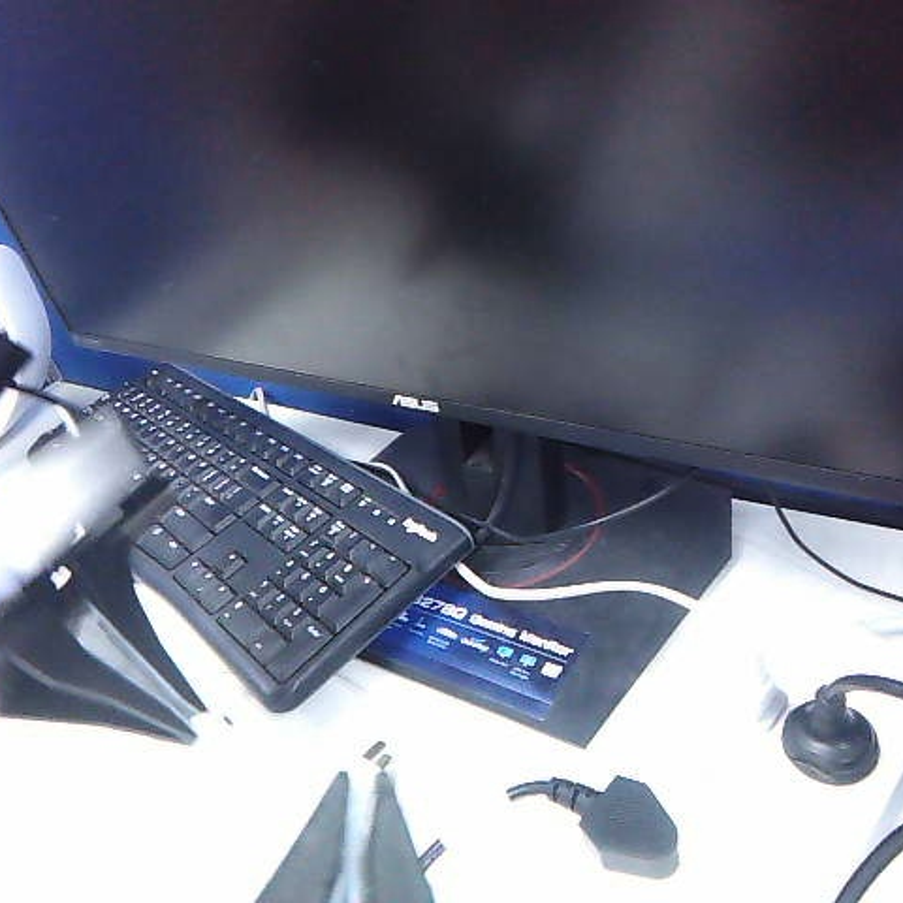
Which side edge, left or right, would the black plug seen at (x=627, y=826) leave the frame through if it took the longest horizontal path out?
left
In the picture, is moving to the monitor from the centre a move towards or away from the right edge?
towards
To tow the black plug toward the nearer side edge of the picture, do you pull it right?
yes
